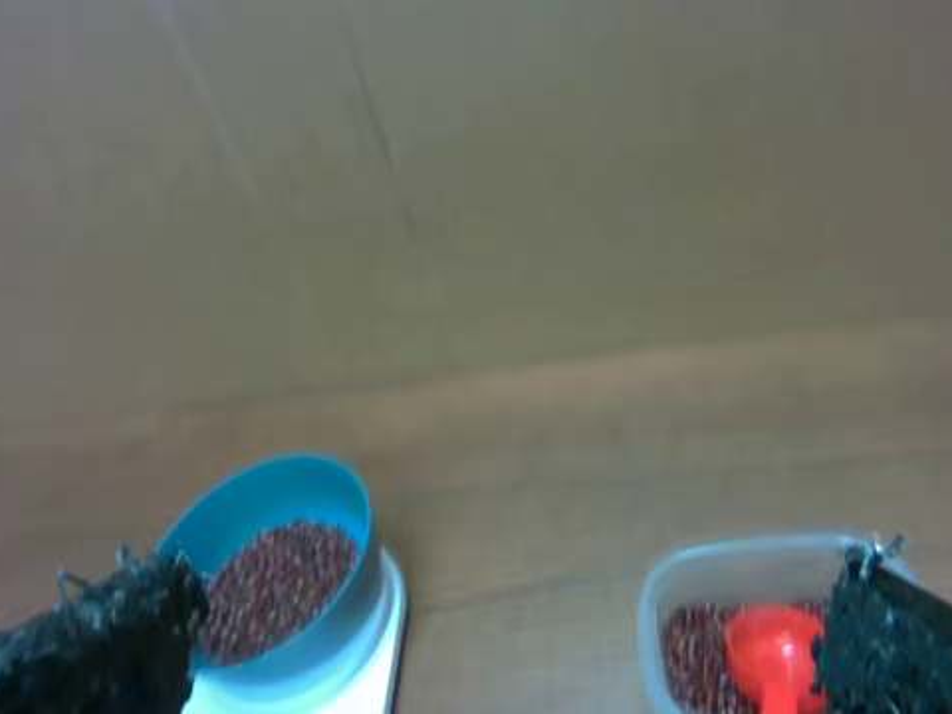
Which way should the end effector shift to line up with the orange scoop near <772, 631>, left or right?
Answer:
right
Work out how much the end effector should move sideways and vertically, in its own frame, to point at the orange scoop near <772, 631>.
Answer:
14.6 cm right and 23.4 cm down
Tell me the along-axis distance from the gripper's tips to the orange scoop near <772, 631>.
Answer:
about 20.4 cm
